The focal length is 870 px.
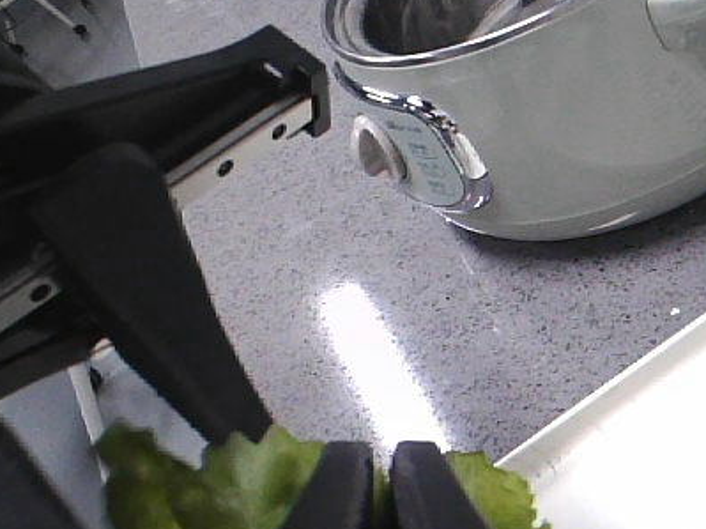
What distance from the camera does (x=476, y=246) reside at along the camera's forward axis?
48.9cm

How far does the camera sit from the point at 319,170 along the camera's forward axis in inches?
25.20

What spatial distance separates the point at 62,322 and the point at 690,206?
33.2 cm

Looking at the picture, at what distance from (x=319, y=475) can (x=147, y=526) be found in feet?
0.167

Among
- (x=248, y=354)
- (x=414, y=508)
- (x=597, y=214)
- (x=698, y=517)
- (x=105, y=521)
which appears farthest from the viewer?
(x=248, y=354)

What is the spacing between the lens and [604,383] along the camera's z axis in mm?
380

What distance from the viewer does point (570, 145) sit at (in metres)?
0.381

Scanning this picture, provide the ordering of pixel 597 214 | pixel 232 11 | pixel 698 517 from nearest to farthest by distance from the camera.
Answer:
pixel 698 517
pixel 597 214
pixel 232 11

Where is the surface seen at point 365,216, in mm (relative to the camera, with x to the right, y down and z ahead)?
(8, -31, 567)

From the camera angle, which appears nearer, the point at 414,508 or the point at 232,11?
the point at 414,508

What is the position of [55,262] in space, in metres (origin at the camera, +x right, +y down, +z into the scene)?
(-0.055, 0.000, 0.166)

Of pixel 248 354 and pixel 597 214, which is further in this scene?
pixel 248 354

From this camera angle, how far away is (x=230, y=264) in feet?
2.022

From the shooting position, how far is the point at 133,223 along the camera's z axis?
0.503 ft

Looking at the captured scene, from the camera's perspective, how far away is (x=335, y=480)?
4.01 inches

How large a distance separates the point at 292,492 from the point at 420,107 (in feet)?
0.931

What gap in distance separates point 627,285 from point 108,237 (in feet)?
1.022

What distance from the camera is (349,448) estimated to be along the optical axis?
11.2 centimetres

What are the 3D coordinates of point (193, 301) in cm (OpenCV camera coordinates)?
(-2.7, 0.6, 15.0)

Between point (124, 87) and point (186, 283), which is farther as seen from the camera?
point (124, 87)

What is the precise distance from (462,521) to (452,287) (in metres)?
0.387

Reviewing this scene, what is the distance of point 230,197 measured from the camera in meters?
0.684

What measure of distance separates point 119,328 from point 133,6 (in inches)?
46.09
